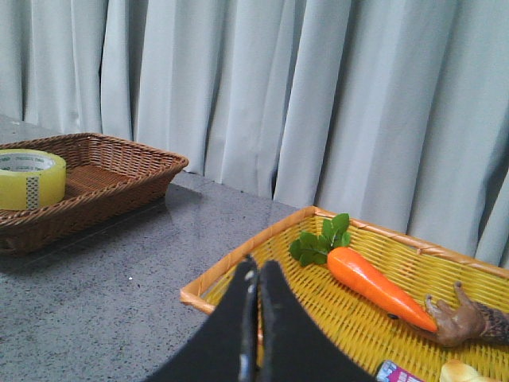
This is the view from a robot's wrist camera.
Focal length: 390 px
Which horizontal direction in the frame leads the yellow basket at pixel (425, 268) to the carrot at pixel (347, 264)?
left
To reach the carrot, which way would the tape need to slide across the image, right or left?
right
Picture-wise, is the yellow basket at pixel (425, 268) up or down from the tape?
down
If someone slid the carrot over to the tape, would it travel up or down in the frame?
up
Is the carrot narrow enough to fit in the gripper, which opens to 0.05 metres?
Yep.
